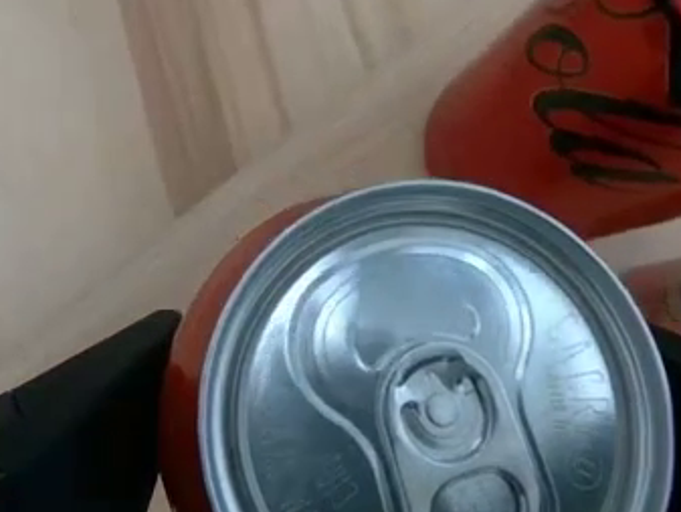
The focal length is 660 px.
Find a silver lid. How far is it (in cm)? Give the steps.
Pixel: (437, 411)
Endpoints: (203, 380), (663, 380)
Size in pixels = 663 - 203 = 460 px
Real size ~ 5.5 cm
Distance = focal length * real size / size in pixels = 660 * 5.5 / 460 = 7.9 cm
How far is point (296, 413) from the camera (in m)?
0.07
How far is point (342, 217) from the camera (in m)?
0.08
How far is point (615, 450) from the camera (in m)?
0.08
